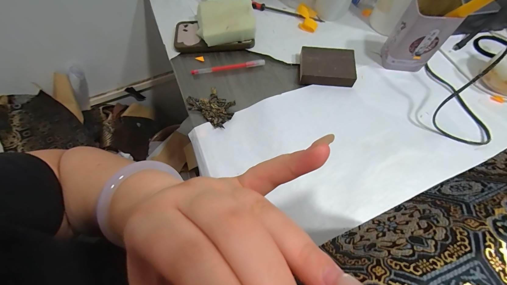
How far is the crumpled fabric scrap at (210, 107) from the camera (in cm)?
42.3
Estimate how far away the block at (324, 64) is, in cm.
44.3
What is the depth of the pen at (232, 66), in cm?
46.0
